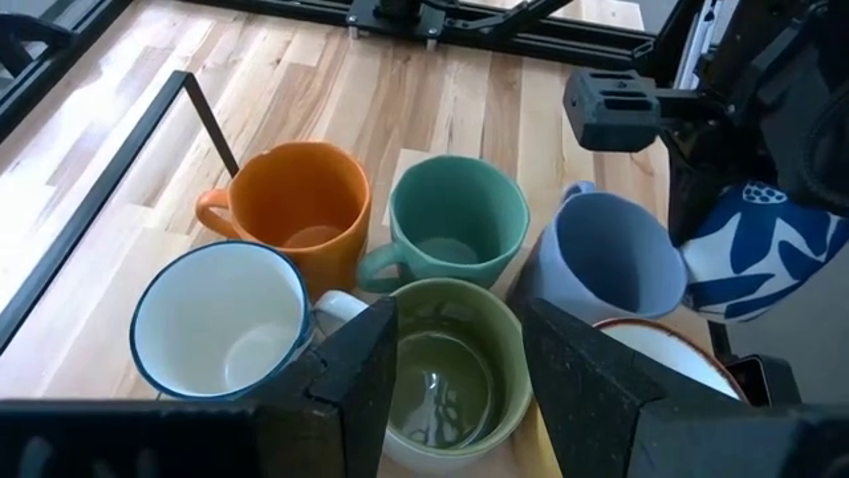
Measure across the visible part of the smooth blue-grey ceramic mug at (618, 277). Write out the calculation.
Real span ≈ 8.7 cm
Endpoints: (539, 238), (676, 306)
Apparent span = √((676 - 539)² + (306 - 238)²) = 153 px
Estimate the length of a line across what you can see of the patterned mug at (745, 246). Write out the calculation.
Real span ≈ 6.2 cm
Endpoints: (707, 217), (798, 286)
Apparent span = √((798 - 707)² + (286 - 217)²) = 114 px
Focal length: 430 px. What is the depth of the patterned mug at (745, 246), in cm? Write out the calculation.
Depth = focal length × real span / apparent span = 430 × 6.2 / 114 = 23.4 cm
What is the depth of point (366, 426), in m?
0.070
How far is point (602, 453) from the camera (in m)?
0.069
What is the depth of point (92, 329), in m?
0.354
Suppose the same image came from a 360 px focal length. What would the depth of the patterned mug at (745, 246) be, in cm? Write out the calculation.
Depth = focal length × real span / apparent span = 360 × 6.2 / 114 = 19.6 cm
